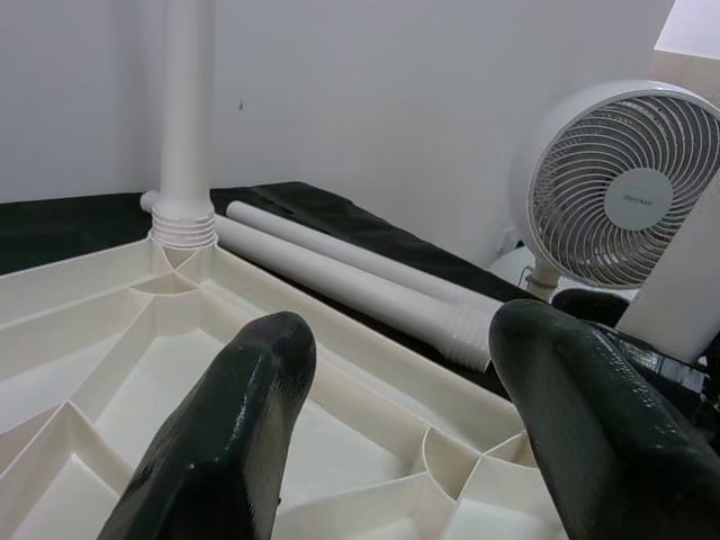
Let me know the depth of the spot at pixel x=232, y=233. about 43.3 cm
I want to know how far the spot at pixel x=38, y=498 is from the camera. about 19.9 cm
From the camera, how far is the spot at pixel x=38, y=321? about 27.7 cm
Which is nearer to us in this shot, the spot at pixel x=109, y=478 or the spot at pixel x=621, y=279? the spot at pixel x=109, y=478
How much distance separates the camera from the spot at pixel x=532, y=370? about 8.5 cm
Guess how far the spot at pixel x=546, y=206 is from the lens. about 59.4 cm
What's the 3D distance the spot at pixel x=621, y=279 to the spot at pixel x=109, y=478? about 61.0 cm
